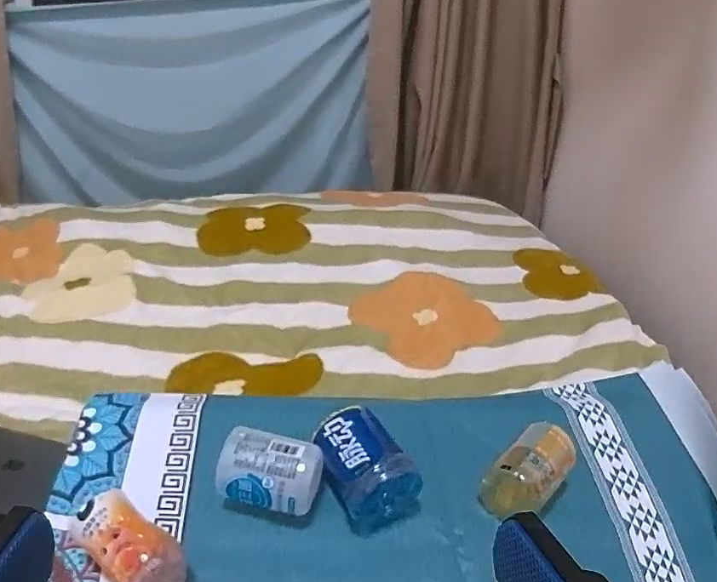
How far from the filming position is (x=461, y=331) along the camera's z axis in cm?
95.2

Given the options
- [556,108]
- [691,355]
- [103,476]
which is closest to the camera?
[103,476]

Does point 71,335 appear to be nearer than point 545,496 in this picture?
No

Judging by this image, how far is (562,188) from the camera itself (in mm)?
1456

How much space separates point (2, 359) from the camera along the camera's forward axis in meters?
0.78

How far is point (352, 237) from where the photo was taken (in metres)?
1.18

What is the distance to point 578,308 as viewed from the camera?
3.376 feet

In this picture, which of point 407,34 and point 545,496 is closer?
point 545,496

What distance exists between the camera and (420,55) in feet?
4.54

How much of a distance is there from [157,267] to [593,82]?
3.932 ft

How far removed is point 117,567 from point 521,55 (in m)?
1.56

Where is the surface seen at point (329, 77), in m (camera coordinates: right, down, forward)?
(-0.069, -0.649, 1.497)

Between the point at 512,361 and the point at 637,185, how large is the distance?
630mm

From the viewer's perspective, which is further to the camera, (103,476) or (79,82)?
(79,82)

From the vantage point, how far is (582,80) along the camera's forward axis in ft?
4.23

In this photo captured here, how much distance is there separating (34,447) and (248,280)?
0.53 m

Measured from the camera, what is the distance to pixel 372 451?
0.41 m

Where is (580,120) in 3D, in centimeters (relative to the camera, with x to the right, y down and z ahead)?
(62.8, -48.9, 133.1)

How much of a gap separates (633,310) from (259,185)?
3.722ft

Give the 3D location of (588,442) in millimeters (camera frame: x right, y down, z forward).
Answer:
(254, 152, 514)

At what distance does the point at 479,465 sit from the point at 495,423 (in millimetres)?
64

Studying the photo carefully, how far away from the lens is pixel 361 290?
103.0cm

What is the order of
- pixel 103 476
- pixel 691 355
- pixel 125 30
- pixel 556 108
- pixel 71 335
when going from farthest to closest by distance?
pixel 556 108, pixel 125 30, pixel 691 355, pixel 71 335, pixel 103 476
